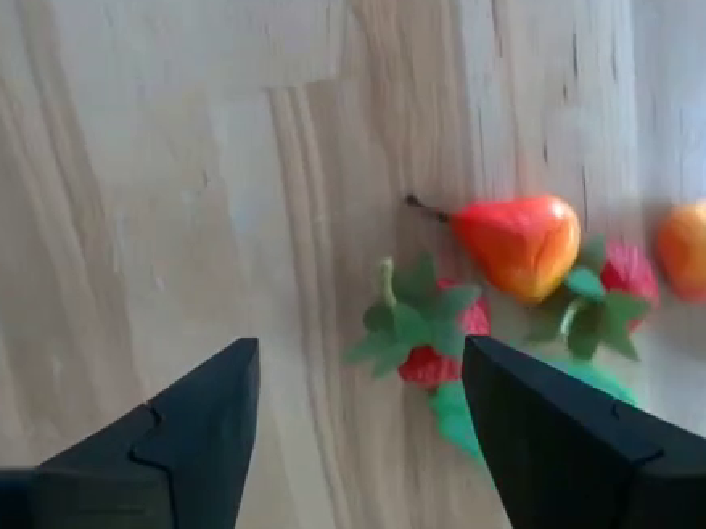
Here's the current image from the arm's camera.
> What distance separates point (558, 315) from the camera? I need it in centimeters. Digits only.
15.4
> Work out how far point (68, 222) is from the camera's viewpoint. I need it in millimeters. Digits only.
142
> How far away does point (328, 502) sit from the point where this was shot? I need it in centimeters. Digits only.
17.8
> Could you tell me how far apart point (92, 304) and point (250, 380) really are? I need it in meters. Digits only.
0.082
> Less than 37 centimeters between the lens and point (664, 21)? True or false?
true
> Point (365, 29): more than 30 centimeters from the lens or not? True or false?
false
